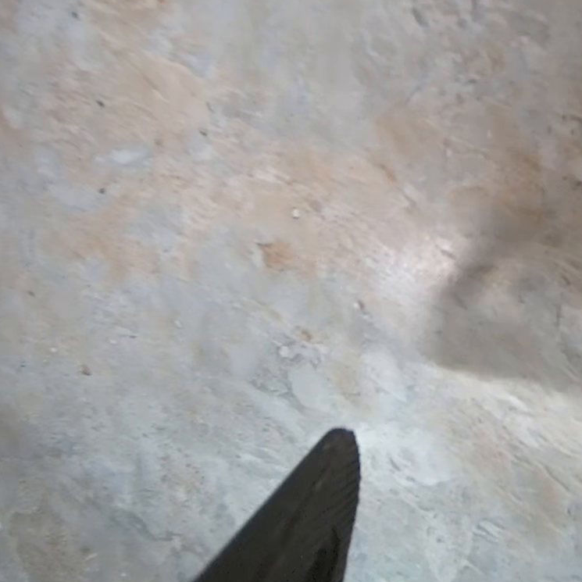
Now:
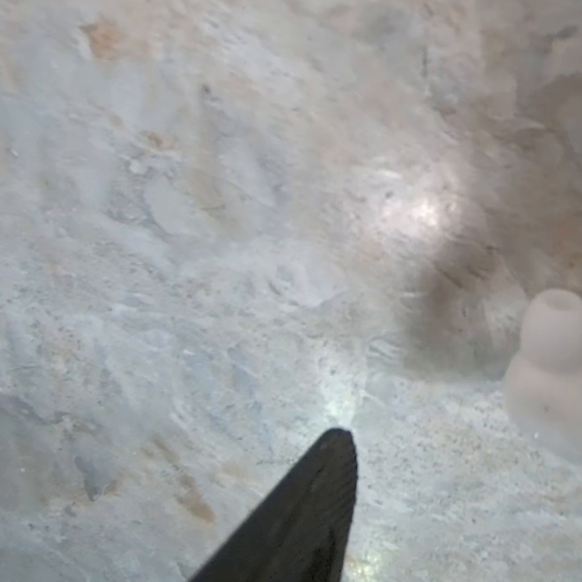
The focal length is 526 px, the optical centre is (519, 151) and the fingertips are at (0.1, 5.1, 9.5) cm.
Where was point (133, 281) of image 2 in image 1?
[264, 438]
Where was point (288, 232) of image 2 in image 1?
[415, 423]
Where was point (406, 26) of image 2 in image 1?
[545, 288]
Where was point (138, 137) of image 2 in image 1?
[292, 330]
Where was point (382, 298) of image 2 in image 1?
[494, 487]
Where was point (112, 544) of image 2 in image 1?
out of view
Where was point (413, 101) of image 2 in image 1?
[544, 343]
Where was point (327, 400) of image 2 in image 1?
[430, 562]
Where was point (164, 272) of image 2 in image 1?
[294, 435]
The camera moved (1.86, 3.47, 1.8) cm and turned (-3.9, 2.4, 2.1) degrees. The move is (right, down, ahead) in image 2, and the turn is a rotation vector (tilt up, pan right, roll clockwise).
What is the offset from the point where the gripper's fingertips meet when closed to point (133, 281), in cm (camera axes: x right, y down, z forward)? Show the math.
Same point in image 1: (264, 438)
Lens distortion: small, but non-square pixels can throw off triangulation
Depth by eye: about 11.9 cm
Right of the camera: about -8.7 cm
Down from the camera: about 2.7 cm
From the fingertips = (right, down, depth) - fingertips = (-8.7, 2.7, 11.9) - (0.1, 5.1, 9.5) = (-8.8, -2.4, 2.4) cm
Would closing now pinch that exact spot? no
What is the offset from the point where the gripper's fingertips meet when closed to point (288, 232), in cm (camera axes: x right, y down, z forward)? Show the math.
Same point in image 1: (415, 423)
Lens distortion: small, but non-square pixels can throw off triangulation
Depth by eye: about 10.2 cm
Right of the camera = (x - centre x) * depth / focal length = (288 - 519) * 10.2 / 526 = -4.5 cm
Down from the camera = (y - centre y) * depth / focal length = (232 - 151) * 10.2 / 526 = 1.6 cm
From the fingertips = (right, down, depth) - fingertips = (-4.5, 1.6, 10.2) - (0.1, 5.1, 9.5) = (-4.6, -3.5, 0.7) cm
Would closing now pinch that exact spot? no
